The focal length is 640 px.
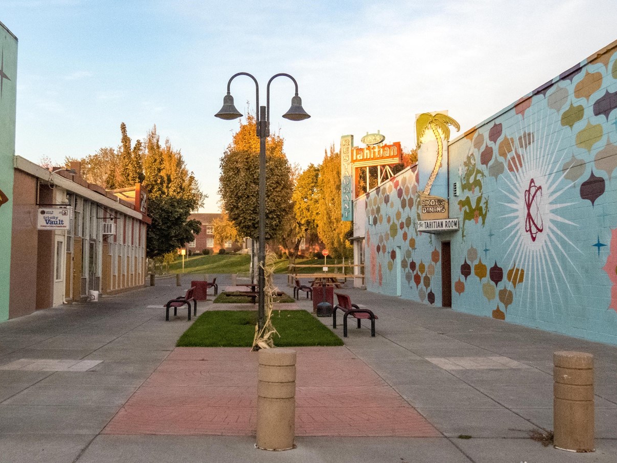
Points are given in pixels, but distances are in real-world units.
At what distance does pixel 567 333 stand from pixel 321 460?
406 inches

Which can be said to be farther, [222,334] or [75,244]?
[75,244]

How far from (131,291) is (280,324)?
64.0 feet

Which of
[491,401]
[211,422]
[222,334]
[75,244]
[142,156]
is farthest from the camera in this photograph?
[142,156]

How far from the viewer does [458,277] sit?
69.6ft

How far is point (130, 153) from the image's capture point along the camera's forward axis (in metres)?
51.7

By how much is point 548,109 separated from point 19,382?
12386 millimetres

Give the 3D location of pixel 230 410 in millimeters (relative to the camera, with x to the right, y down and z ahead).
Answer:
(-837, 1911, 6820)

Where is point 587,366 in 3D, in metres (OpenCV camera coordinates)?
(2.33, 1.13, 5.49)

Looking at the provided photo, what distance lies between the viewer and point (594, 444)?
5.55 m

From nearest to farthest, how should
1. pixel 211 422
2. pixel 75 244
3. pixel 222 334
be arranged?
pixel 211 422 → pixel 222 334 → pixel 75 244

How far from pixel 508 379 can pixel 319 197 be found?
5231 cm

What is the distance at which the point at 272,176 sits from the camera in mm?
34134

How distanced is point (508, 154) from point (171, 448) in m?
13.9

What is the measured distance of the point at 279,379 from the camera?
5.31 metres

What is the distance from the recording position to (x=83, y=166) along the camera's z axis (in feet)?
219

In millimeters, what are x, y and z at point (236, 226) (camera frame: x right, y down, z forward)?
(-3998, -270, 35350)

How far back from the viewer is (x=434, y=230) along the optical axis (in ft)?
72.0

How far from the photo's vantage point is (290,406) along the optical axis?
212 inches

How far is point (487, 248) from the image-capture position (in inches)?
733

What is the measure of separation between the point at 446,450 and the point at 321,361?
15.7 ft

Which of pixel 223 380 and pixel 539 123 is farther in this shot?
pixel 539 123
